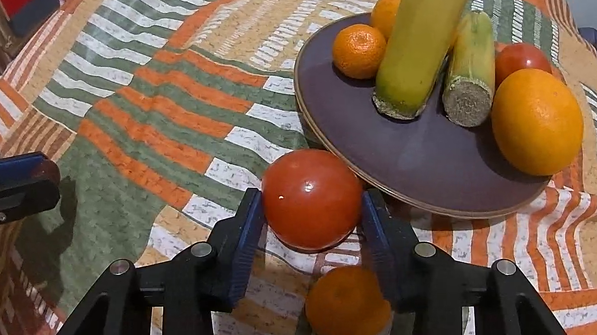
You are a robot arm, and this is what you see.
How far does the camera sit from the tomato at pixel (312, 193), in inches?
4.3 in
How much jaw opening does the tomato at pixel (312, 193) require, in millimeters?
43 mm
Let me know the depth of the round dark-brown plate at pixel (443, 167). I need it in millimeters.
145 mm
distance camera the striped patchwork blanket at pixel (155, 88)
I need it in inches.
7.6 in
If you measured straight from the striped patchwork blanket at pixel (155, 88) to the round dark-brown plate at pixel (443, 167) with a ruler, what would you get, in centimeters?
20.7 cm
